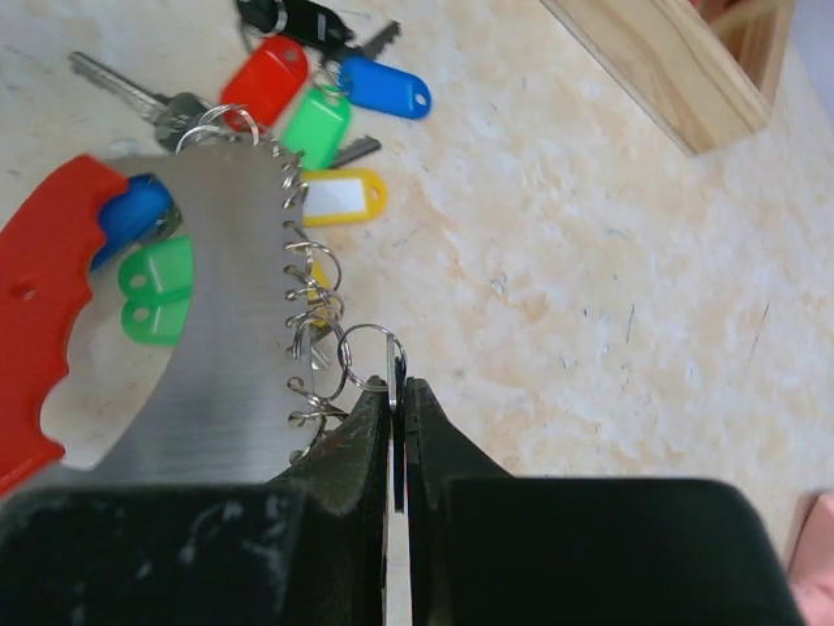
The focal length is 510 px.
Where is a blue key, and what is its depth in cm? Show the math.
Position in the image: (132, 214)
Endpoints: (104, 204), (139, 239)
Size in the image = √((139 − 104)² + (239 − 204)²) = 49 px
Actual size ≈ 1.6 cm
Depth = focal length × actual size / size in the image = 510 × 1.6 / 49 = 16.7 cm
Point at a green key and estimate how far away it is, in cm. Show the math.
Position in the image: (317, 129)
Endpoints: (294, 113), (340, 140)
Size in the image = √((340 − 294)² + (140 − 113)²) = 53 px
Actual size ≈ 2.1 cm
Depth = focal length × actual size / size in the image = 510 × 2.1 / 53 = 20.2 cm
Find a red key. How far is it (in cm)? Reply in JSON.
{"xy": [267, 81], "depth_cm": 20.4}
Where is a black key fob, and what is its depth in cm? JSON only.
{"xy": [314, 25], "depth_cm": 21.7}
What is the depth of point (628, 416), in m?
0.299
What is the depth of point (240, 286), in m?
0.143
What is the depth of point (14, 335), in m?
0.122
